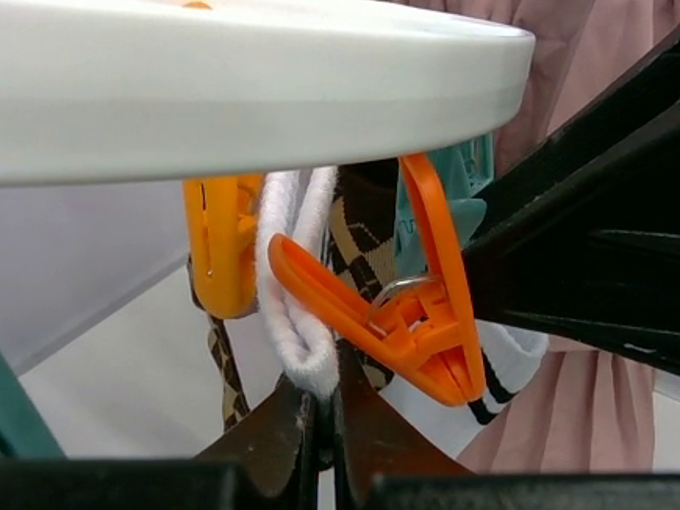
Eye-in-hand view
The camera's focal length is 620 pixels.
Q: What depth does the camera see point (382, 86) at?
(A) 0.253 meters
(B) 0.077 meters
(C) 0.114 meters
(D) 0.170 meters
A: B
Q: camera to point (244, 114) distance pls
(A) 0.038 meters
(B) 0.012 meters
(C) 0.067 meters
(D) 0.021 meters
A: C
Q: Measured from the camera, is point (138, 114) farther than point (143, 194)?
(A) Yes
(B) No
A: B
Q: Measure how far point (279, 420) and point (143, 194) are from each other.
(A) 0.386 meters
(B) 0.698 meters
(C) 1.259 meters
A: B
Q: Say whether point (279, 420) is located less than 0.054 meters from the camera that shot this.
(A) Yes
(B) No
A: B
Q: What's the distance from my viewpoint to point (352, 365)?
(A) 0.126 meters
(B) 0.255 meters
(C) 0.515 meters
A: A
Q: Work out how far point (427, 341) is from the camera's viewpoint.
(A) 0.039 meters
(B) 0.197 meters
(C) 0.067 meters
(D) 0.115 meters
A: D
